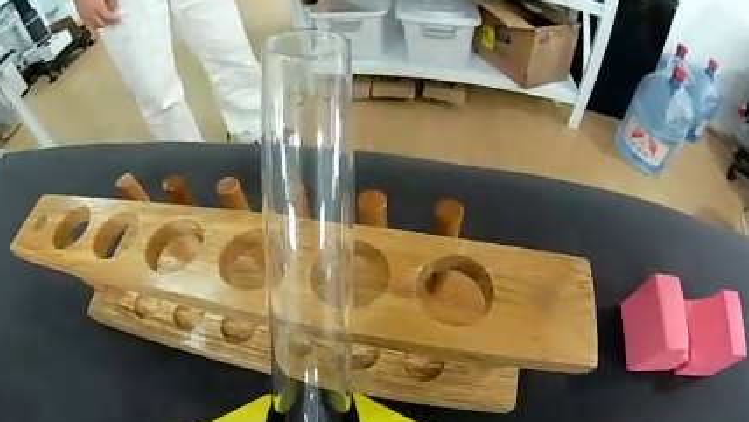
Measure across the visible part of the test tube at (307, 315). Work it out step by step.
Actual span ≈ 1.9 cm
Endpoints: (270, 315), (349, 315)
Apparent span = 349 − 270 = 79 px
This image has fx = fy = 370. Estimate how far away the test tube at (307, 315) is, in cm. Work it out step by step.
Depth = focal length × actual span ÷ apparent span = 370 × 1.9 ÷ 79 = 8.9 cm
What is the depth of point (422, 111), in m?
1.347
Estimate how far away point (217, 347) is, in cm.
17.2
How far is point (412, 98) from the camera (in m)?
1.392
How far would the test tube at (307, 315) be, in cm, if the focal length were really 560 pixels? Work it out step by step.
Depth = focal length × actual span ÷ apparent span = 560 × 1.9 ÷ 79 = 13.5 cm
